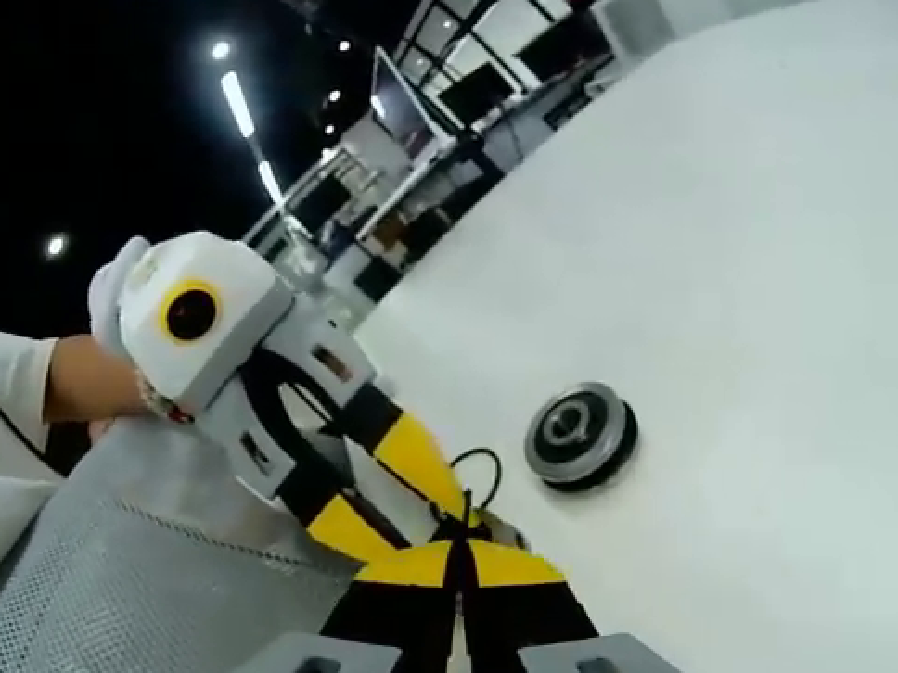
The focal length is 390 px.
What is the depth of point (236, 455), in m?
0.15
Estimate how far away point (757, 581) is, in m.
0.07
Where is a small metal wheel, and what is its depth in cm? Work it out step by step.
Position in the image: (579, 440)
Endpoints: (540, 477), (619, 398)
Size in the image = √((619 − 540)² + (477 − 398)²) = 112 px
Physical size ≈ 4.0 cm
Depth = focal length × physical size / size in the image = 390 × 4.0 / 112 = 13.9 cm
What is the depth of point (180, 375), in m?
0.14
